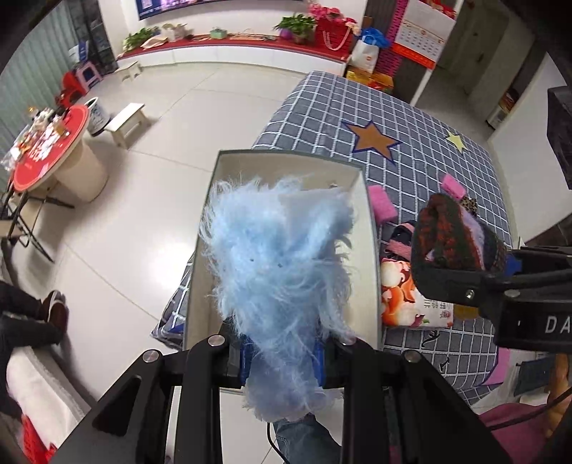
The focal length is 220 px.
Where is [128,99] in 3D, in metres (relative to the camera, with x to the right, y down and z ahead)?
(-1.424, -1.356, 1.350)

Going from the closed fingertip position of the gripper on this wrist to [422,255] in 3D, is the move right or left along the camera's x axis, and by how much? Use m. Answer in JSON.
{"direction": "right", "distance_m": 0.080}

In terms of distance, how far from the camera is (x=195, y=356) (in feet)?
0.222

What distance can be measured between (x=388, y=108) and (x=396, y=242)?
46.1 cm

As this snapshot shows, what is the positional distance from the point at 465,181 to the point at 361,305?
1.694ft

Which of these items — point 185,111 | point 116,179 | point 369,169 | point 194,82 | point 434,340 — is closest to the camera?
point 434,340

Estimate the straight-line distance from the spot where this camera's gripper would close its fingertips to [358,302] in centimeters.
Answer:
17.5

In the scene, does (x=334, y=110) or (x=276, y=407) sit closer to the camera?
(x=276, y=407)

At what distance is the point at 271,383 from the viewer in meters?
0.090

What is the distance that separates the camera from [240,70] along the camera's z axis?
1.461 meters

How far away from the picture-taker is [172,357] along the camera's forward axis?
70 mm

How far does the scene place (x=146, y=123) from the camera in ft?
3.887

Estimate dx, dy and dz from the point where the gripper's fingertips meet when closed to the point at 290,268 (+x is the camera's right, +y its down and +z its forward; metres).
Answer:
(0.004, -0.026, -0.051)

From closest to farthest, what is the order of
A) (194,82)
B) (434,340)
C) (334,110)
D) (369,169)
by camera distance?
(434,340), (369,169), (334,110), (194,82)

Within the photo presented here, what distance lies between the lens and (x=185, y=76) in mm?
1440

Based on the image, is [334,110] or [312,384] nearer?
[312,384]

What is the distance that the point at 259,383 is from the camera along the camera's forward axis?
0.090 metres

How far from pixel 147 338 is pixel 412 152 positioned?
112.2 cm

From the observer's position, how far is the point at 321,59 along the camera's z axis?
119.3 centimetres

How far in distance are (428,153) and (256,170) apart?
471mm

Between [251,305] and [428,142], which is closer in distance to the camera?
[251,305]

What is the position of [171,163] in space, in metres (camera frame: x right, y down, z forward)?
(-0.607, -0.442, 1.053)

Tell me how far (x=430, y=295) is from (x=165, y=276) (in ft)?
3.086

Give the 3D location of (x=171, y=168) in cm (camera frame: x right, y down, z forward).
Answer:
(-59.2, -40.9, 104.2)

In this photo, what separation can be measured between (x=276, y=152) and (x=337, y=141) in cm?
22.0

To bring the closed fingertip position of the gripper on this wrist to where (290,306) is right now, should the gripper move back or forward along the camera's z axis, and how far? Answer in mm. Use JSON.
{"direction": "back", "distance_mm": 50}

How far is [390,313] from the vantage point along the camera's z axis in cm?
24.3
